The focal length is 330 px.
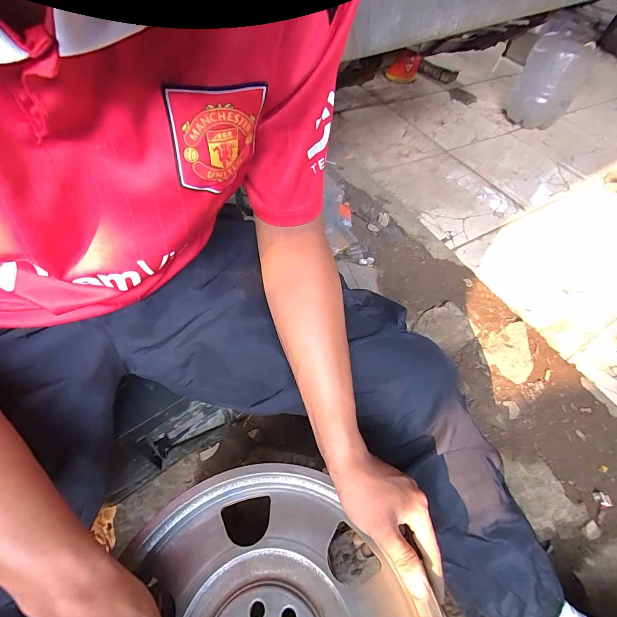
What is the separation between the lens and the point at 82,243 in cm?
25.9

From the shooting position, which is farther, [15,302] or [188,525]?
[188,525]

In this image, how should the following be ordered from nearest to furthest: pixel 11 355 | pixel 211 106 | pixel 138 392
1. pixel 211 106
2. pixel 11 355
3. pixel 138 392

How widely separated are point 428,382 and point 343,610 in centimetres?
23.4

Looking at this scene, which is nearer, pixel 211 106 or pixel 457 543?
pixel 211 106

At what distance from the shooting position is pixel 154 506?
566 mm

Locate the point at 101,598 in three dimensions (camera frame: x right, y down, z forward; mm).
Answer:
(-150, 211, 239)

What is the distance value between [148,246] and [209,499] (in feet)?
0.881

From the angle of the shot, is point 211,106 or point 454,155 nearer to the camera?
point 211,106

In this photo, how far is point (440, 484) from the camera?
16.89 inches

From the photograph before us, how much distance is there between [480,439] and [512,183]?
1089 millimetres

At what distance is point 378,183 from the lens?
110.0 centimetres

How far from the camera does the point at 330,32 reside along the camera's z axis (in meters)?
0.230

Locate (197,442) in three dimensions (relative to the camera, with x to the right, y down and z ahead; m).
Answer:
(-0.196, 0.236, 0.582)

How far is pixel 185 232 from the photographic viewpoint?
286mm

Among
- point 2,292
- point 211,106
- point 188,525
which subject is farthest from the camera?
point 188,525

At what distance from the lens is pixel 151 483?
22.72 inches

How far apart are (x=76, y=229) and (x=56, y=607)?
0.889 feet

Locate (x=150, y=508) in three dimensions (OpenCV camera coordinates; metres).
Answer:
(-0.271, 0.343, 0.563)

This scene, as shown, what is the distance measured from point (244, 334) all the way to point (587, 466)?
0.742m

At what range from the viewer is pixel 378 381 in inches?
15.37

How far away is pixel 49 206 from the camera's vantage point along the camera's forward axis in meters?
0.223

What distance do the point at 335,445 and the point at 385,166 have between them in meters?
1.089
